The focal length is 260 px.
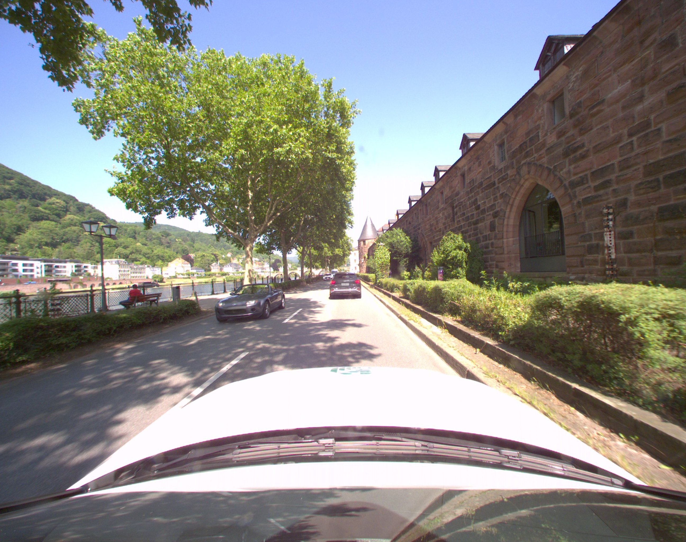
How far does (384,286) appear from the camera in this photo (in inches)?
666

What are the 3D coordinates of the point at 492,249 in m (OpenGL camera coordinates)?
(8.54, 1.15, -15.18)

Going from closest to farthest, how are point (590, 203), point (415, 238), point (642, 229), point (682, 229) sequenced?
1. point (682, 229)
2. point (642, 229)
3. point (590, 203)
4. point (415, 238)

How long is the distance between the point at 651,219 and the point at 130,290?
19.7m

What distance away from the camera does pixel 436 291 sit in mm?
6703

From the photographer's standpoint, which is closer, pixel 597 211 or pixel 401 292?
pixel 597 211

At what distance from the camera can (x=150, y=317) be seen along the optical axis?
7.91 meters

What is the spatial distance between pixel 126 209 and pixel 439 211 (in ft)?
81.4

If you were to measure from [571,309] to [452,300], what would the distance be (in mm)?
3568

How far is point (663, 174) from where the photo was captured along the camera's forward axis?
7.04 metres

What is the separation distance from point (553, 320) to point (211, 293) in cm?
2372

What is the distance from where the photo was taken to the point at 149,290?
15822mm

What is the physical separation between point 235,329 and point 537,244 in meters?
15.1

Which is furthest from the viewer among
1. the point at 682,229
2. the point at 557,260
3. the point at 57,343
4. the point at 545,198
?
the point at 545,198

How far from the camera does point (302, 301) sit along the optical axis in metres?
13.7

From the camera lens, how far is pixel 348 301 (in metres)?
12.8

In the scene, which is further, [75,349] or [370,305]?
[370,305]

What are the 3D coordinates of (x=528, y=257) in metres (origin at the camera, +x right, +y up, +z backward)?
(9.25, 0.60, -13.11)

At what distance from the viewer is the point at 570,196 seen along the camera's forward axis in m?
9.85

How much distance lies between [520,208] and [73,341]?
17.4 meters

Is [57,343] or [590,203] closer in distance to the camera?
[57,343]

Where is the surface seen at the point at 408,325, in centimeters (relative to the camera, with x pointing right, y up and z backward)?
(164, -148, -695)

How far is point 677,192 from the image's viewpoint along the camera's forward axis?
266 inches
